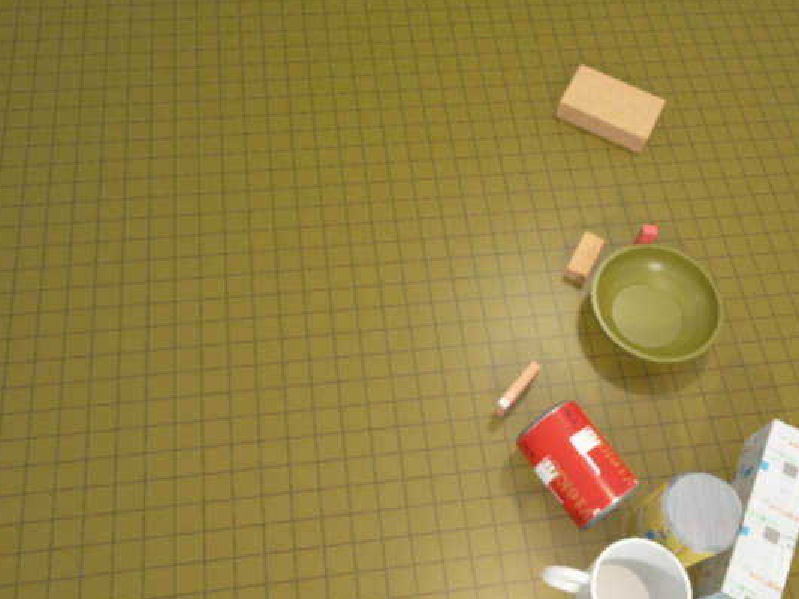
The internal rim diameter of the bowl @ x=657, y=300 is 13.8 cm.
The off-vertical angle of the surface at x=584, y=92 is 90°.
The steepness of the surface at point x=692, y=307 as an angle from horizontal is 37°.
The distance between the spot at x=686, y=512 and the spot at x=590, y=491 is 8.8 cm.
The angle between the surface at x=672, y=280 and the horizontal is 38°.
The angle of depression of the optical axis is 62°.
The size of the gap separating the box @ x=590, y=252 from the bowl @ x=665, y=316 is 1.4 cm.
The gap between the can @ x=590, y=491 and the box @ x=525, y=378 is 3.2 cm.
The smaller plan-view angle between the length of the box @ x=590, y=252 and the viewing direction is 24°.
